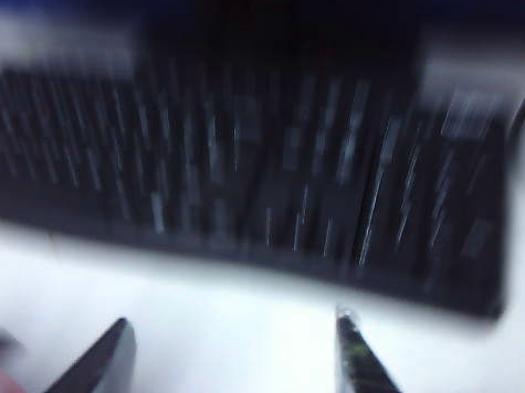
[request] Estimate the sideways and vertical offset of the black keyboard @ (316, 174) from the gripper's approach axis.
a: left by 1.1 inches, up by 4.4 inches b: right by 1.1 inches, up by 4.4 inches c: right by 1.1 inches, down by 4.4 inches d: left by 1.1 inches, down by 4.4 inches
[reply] c
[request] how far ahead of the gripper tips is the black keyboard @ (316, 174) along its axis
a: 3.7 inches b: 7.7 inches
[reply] b
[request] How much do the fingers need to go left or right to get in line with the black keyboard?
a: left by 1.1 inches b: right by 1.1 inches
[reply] b
